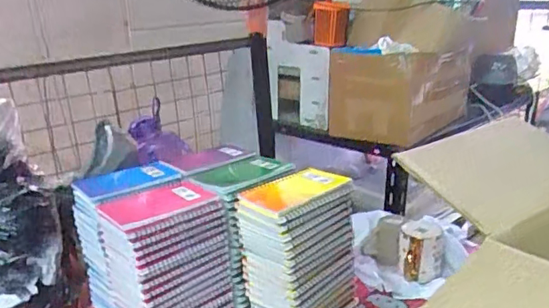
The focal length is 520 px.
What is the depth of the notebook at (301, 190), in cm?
67.1
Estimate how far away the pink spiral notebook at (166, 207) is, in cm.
65.9
